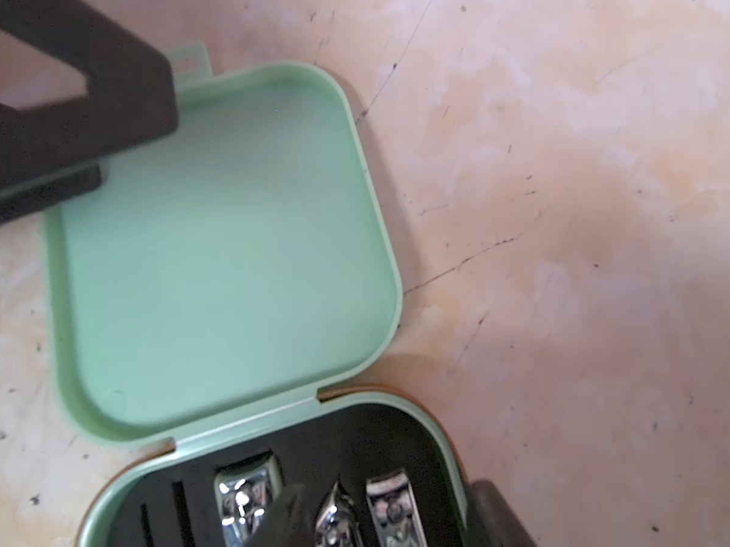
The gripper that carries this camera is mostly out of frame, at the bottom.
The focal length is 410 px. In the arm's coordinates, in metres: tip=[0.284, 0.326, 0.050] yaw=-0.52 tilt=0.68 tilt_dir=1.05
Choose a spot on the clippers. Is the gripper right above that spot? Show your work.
Clippers: at (392, 535)
Spot straight below the gripper: (380, 493)
Gap right in the picture: about 0.003 m
Gap up in the picture: about -0.011 m
Picture right, in the arm's axes = (cos(yaw), sin(yaw)) = (cos(-0.52), sin(-0.52)) = (0.868, -0.497)
Picture up, in the arm's axes = (-sin(yaw), cos(yaw)) = (0.497, 0.868)
Move = gap right * picture right + gap up * picture up = 0.003 * (0.868, -0.497) + (-0.011) * (0.497, 0.868) = (-0.003, -0.011) m
Goal = tip + move = (0.284, 0.326) + (-0.003, -0.011) = (0.281, 0.315) m
Distance to move = sqrt((-0.003)^2 + (-0.011)^2) = 0.011 m
Lined up (within 0.02 m)? 0.011 < 0.02, so yes
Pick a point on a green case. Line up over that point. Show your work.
Green case: at (225, 246)
Spot straight below the gripper: (380, 493)
Gap right in the picture: about -0.055 m
Gap up in the picture: about 0.074 m
Picture right, in the arm's axes = (cos(yaw), sin(yaw)) = (cos(-0.52), sin(-0.52)) = (0.868, -0.497)
Picture up, in the arm's axes = (-sin(yaw), cos(yaw)) = (0.497, 0.868)
Move = gap right * picture right + gap up * picture up = -0.055 * (0.868, -0.497) + 0.074 * (0.497, 0.868) = (-0.011, 0.092) m
Goal = tip + move = (0.284, 0.326) + (-0.011, 0.092) = (0.273, 0.418) m
Distance to move = sqrt((-0.011)^2 + 0.092^2) = 0.093 m
Already lined up (within 0.02 m)? 0.093 >= 0.02, so no
